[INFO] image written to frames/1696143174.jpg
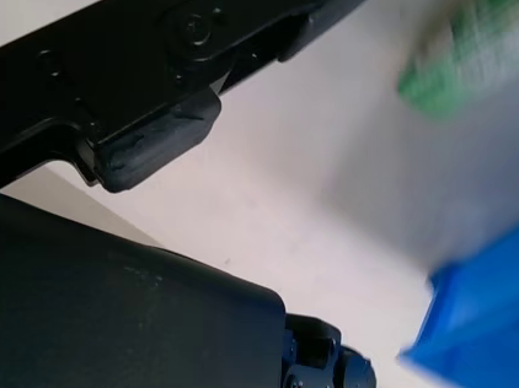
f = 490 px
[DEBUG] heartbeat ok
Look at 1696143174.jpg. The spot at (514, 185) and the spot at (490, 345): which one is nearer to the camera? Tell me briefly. That's the spot at (514, 185).
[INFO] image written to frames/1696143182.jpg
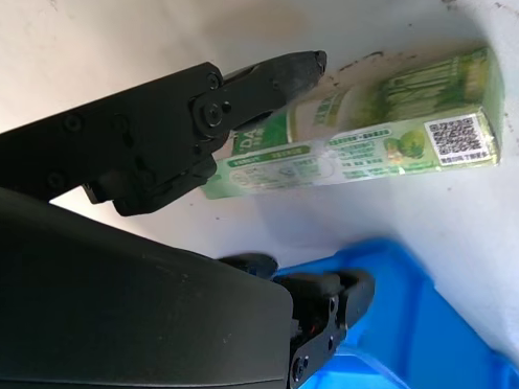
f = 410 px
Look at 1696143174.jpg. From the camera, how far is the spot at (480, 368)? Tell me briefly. 33.7 centimeters, roughly.
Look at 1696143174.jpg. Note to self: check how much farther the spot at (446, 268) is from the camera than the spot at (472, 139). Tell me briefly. About 8.7 centimeters.
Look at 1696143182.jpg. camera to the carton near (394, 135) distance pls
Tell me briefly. 13.4 centimeters or so.
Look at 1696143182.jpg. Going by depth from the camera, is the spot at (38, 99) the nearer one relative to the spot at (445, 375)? No
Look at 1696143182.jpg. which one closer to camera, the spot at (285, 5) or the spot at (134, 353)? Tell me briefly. That would be the spot at (134, 353).
